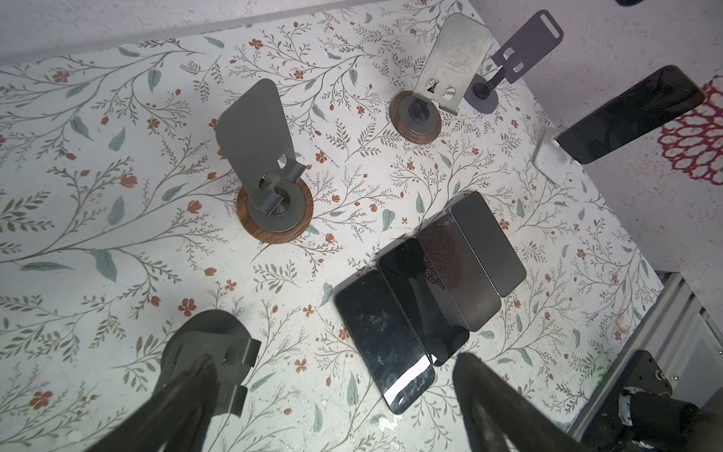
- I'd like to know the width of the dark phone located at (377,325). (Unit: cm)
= 7.1
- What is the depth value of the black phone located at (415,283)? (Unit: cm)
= 33.6
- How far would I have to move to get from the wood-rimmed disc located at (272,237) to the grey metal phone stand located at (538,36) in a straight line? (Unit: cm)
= 49.2
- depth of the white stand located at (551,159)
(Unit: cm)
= 47.9
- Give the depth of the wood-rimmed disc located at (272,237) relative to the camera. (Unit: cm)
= 30.4
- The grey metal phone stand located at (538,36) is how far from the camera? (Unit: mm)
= 391
